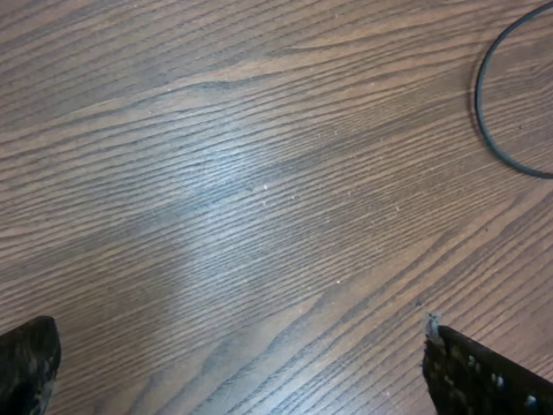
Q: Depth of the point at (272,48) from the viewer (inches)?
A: 10.2
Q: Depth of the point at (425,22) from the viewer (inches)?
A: 11.7
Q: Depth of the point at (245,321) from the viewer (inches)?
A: 9.3
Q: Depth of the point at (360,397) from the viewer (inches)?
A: 10.0
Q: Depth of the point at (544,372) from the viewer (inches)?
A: 11.7
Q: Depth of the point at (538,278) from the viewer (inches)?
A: 12.0
